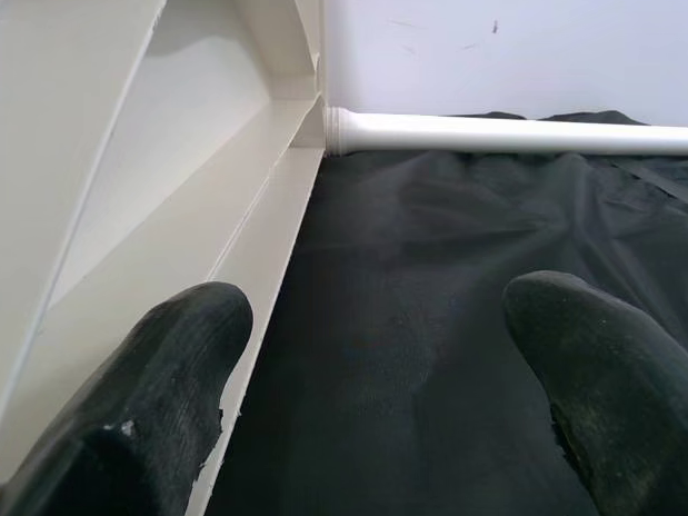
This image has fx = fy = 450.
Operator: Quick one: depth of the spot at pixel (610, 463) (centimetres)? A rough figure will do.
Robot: 7 centimetres from the camera.
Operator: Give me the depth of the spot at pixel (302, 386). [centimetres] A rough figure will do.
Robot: I'd say 18 centimetres.
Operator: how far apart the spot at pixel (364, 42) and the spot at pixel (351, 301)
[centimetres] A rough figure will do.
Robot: Just about 39 centimetres.
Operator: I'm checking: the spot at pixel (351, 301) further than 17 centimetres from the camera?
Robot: yes
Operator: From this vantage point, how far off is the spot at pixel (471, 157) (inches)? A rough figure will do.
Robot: The camera is 17 inches from the spot at pixel (471, 157).
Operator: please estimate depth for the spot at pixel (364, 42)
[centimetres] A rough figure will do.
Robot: Around 52 centimetres.
